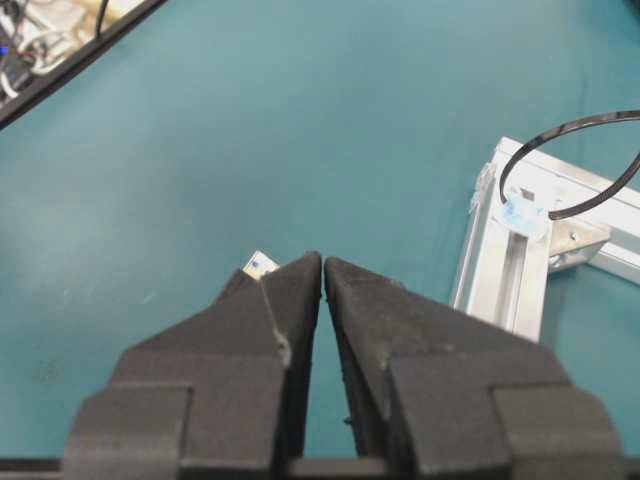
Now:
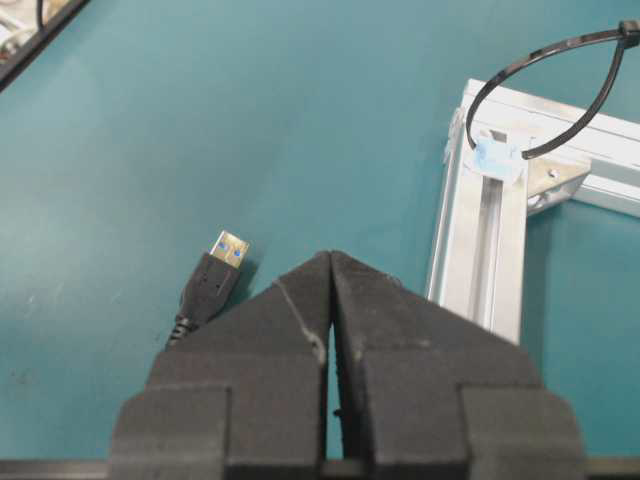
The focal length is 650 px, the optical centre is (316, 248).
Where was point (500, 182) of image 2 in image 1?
[524, 238]
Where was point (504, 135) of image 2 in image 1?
[532, 194]
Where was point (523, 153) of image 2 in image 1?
[549, 213]
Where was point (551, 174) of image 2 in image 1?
[572, 237]
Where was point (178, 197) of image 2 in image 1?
[215, 213]
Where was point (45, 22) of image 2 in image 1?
[101, 33]
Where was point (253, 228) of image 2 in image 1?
[283, 252]
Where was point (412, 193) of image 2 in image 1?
[437, 238]
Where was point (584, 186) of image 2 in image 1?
[601, 253]
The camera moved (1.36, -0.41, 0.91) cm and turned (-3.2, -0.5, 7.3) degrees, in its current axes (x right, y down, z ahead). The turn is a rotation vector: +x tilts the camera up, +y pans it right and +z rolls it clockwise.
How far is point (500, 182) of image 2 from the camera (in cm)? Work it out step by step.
In image 1: (524, 238)
Lens distortion: small
Corrected for the turn = (524, 238) rotated by (3.2, 0.5, -7.3) degrees = (526, 175)
Parallax in x = 526 - 500 = 26 px
Pixels from centre = 526 - 316 = 210 px
Depth = (focal length × move right - pixels from centre × move ahead) / parallax = (650 × 1.36 - 210 × 0.91) / 26 = (884 - 191.1) / 26 = 692.9 / 26 = 26.6 cm
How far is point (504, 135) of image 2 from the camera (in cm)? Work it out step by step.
In image 1: (532, 194)
Lens distortion: small
Corrected for the turn = (532, 194) rotated by (3.2, 0.5, -7.3) degrees = (529, 129)
Parallax in x = 529 - 504 = 25 px
Pixels from centre = 529 - 316 = 213 px
Depth = (focal length × move right - pixels from centre × move ahead) / parallax = (650 × 1.36 - 213 × 0.91) / 25 = (884 - 193.83) / 25 = 690.17 / 25 = 27.6 cm
